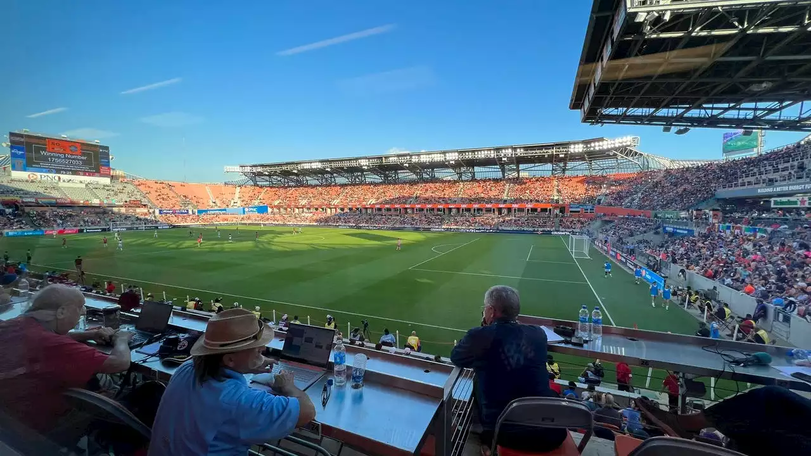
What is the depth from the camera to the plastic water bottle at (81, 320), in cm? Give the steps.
Edges: (84, 305), (74, 331)
Real span parallel to the image plane ~ 39.0 cm
Span in the image = sqrt((84 - 74)**2 + (331 - 305)**2) = 28 px
Focal length ~ 320 px
Depth = focal length * real span / span in the image = 320 * 39.0 / 28 = 445.7 cm
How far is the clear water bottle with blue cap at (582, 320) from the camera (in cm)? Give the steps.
Edges: (585, 304), (582, 340)
Real span parallel to the image plane ~ 39.0 cm
Span in the image = sqrt((585 - 582)**2 + (340 - 304)**2) = 36 px
Depth = focal length * real span / span in the image = 320 * 39.0 / 36 = 346.7 cm
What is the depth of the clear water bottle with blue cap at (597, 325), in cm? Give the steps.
Edges: (597, 306), (596, 339)
Real span parallel to the image plane ~ 36.4 cm
Span in the image = sqrt((597 - 596)**2 + (339 - 306)**2) = 33 px
Depth = focal length * real span / span in the image = 320 * 36.4 / 33 = 353.0 cm
